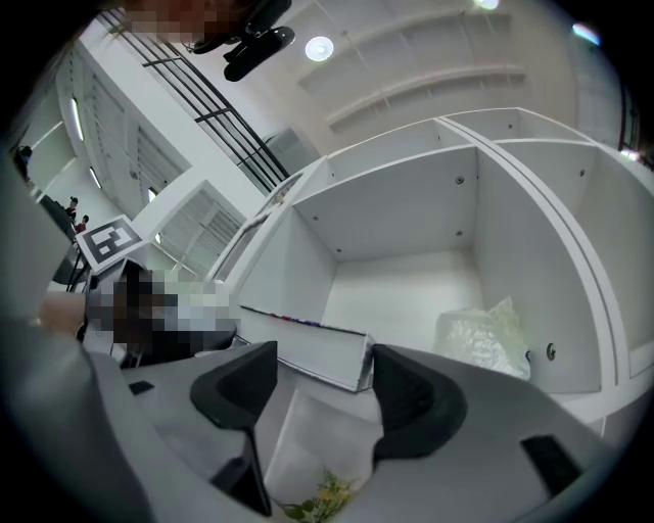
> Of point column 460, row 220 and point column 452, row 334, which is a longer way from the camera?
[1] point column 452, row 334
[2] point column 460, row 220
2
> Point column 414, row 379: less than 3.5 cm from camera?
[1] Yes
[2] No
2
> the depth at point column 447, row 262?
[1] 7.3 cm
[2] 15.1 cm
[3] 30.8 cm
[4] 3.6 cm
3
